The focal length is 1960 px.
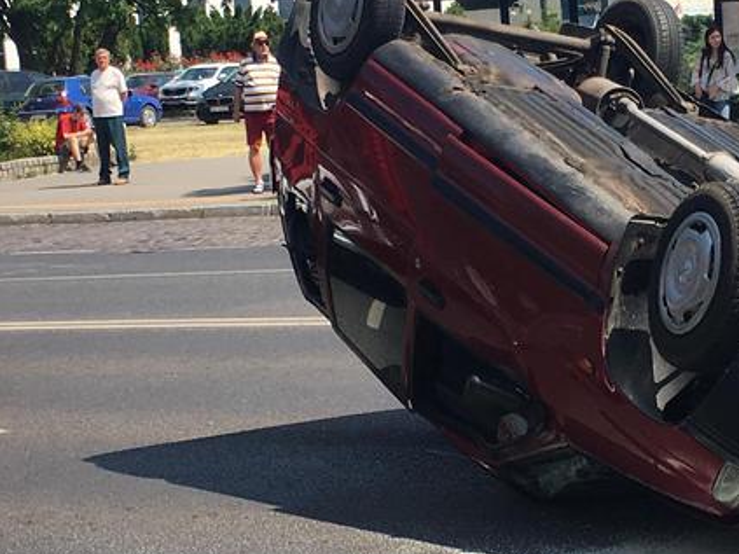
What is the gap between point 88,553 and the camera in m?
6.68

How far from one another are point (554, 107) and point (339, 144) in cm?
87

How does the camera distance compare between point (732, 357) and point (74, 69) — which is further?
point (74, 69)

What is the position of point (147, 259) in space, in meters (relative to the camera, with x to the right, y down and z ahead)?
(-1.89, -0.15, 17.01)

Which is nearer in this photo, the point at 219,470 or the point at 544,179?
the point at 544,179

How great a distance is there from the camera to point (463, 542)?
6.42 m

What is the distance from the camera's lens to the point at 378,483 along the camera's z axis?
742 centimetres

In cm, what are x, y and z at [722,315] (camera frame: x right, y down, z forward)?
(93, 10, 514)

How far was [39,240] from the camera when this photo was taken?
65.6 feet

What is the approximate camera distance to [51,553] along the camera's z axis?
672 cm

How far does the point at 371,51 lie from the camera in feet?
23.3

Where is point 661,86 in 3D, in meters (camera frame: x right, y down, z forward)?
(1.11, -0.73, 7.39)

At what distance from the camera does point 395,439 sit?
8212mm

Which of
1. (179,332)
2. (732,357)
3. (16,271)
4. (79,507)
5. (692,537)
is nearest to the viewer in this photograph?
(732,357)

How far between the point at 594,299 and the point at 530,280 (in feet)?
1.08

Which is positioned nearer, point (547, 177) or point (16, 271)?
point (547, 177)

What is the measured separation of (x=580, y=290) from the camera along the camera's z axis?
5.85 m

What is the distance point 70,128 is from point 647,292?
81.3ft

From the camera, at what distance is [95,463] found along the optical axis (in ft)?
26.9

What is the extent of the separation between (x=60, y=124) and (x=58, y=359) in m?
19.0

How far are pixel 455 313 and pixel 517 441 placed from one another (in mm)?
487

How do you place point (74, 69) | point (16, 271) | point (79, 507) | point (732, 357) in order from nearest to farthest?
point (732, 357) < point (79, 507) < point (16, 271) < point (74, 69)

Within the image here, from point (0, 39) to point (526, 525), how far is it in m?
58.8
